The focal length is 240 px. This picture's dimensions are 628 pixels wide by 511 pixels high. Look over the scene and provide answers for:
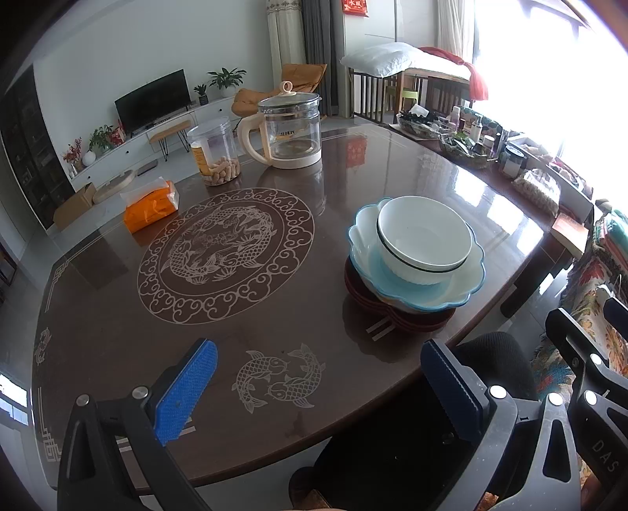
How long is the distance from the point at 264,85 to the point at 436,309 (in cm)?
313.6

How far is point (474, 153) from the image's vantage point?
66.8cm

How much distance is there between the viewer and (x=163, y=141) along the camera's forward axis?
6.513 ft

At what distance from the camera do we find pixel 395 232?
0.281 m

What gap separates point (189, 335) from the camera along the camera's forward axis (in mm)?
307

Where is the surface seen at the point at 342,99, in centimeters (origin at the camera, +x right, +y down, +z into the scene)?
(27.1, -185.7, 214.0)

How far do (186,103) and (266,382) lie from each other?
302.9 cm

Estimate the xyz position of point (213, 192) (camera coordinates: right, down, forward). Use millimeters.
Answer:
(-259, -195, 538)

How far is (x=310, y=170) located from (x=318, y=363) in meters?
0.462

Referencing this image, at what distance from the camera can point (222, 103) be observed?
2.102 meters

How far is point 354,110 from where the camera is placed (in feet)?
7.134

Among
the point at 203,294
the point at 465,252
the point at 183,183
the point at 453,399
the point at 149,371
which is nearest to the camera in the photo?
the point at 453,399

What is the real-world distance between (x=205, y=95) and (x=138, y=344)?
2.911 m

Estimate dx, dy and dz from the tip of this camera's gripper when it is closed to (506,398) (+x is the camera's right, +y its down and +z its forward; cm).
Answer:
(6.9, 1.2, -7.2)

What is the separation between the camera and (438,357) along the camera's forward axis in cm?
9.2

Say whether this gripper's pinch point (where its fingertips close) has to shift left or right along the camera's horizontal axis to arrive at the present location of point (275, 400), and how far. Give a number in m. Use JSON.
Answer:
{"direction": "left", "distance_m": 0.049}

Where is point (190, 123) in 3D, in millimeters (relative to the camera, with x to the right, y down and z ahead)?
(-1366, -1571, 1972)

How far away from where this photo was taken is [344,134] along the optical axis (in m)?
0.726

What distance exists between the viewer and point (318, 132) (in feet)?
1.789

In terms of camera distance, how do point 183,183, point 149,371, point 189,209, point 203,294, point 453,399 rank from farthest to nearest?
point 183,183 → point 189,209 → point 203,294 → point 149,371 → point 453,399

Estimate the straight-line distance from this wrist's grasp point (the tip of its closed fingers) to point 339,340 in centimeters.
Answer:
17.7

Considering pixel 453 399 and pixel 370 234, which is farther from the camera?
pixel 370 234

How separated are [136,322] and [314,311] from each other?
306 millimetres

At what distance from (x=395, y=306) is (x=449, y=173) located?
50.7 centimetres

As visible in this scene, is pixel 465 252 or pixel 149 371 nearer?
pixel 465 252

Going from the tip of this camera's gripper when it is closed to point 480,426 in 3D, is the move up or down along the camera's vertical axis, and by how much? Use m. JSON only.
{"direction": "down", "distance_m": 0.018}

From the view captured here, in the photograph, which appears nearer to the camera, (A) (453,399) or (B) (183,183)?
(A) (453,399)
